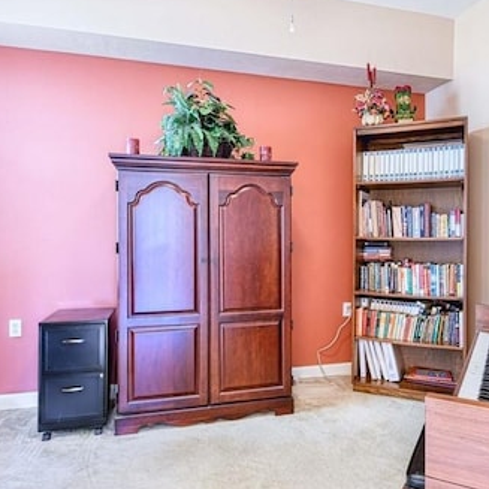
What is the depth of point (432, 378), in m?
3.004
